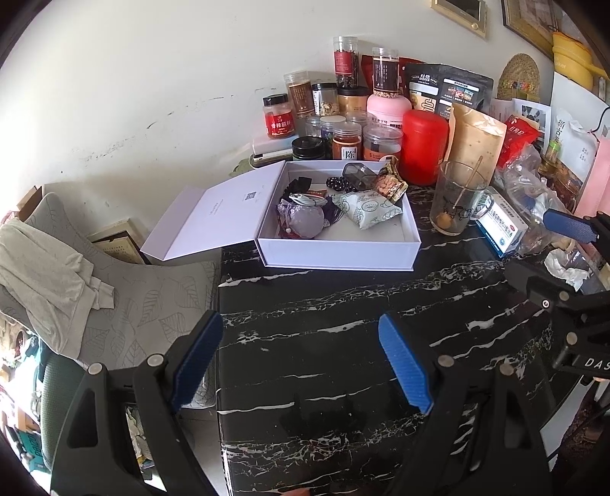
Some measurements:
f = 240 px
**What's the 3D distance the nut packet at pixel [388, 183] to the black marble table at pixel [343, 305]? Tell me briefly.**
It's about 22 centimetres.

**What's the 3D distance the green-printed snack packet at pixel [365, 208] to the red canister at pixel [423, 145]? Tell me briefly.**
It's about 21 centimetres.

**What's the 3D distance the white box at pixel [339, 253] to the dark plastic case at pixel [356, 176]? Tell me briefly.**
It's about 16 centimetres.

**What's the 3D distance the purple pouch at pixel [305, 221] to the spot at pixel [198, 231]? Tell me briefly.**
It's about 20 centimetres.

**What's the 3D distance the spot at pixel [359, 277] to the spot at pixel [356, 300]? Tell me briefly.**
It's about 4 centimetres.

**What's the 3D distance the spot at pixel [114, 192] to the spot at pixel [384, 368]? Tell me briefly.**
It's about 88 centimetres.

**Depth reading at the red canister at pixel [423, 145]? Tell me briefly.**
Depth: 40 centimetres.

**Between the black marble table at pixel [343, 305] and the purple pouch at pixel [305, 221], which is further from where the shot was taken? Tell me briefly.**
Looks like the purple pouch.

